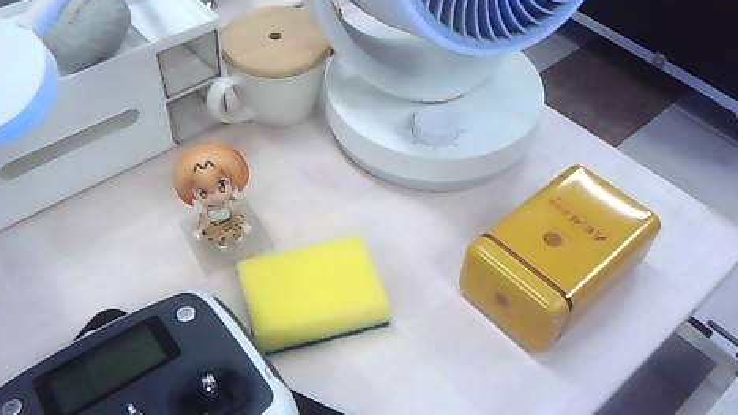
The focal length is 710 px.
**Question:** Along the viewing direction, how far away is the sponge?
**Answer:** approximately 53.0cm

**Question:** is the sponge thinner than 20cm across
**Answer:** yes

